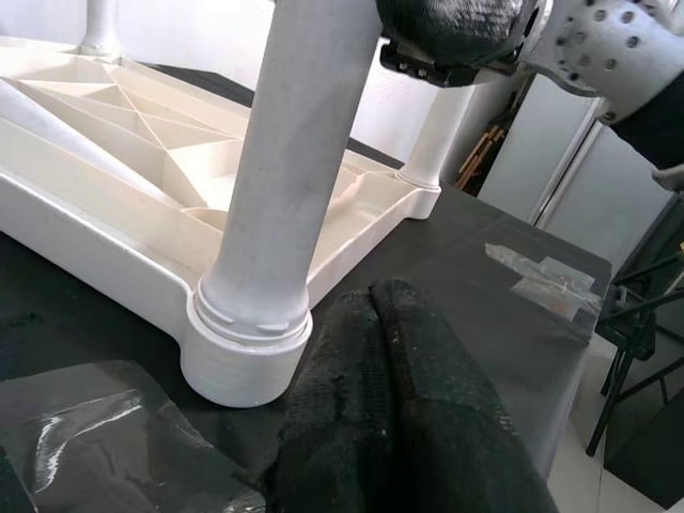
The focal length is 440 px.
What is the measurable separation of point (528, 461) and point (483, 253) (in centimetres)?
44.4

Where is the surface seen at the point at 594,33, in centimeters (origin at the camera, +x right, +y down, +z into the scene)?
(12.1, -11.0, 21.3)

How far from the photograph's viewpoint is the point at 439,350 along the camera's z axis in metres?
0.07

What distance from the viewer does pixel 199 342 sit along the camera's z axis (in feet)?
0.58

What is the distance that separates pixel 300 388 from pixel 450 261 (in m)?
0.39

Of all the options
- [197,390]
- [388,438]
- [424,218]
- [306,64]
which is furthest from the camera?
[424,218]

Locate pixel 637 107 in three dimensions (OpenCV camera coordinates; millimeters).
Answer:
(152, -78, 228)

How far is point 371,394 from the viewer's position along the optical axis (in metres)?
0.06

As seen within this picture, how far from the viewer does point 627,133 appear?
0.24 meters

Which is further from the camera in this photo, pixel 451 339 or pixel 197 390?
pixel 197 390

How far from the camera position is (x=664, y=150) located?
0.782 ft

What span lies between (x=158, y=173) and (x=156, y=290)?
0.391 feet

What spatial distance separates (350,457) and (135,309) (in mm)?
179

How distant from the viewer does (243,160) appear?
161 mm

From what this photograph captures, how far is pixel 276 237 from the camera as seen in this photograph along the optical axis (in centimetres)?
16.6

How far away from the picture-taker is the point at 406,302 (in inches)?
3.00

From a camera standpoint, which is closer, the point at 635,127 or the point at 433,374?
the point at 433,374

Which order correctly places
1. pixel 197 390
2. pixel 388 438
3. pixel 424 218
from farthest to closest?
pixel 424 218 > pixel 197 390 > pixel 388 438

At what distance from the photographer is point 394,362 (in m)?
0.07

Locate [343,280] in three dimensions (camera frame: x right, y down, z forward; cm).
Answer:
(-0.4, 1.9, 33.3)

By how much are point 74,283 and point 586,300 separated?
0.46m
